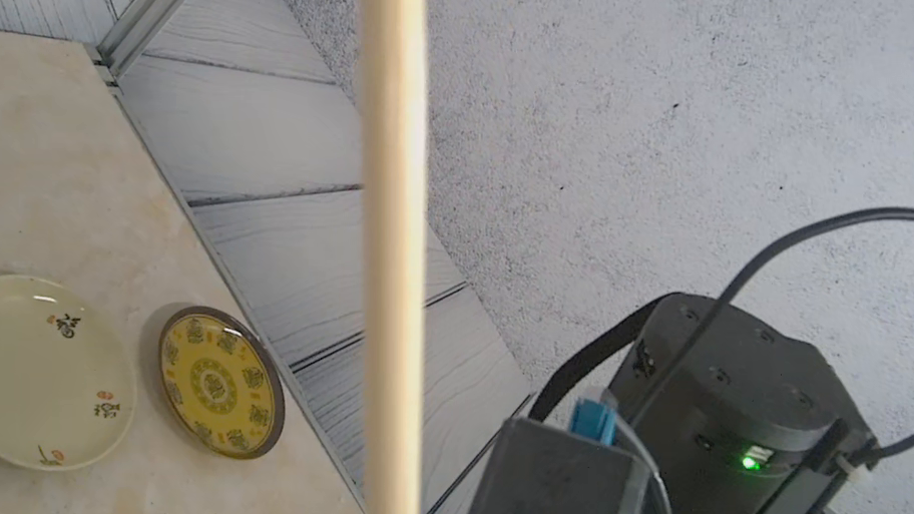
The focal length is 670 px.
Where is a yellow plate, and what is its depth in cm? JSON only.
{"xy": [216, 369], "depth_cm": 64.8}
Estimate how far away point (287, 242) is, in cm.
76.9
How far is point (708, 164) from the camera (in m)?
0.609
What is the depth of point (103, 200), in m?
0.664
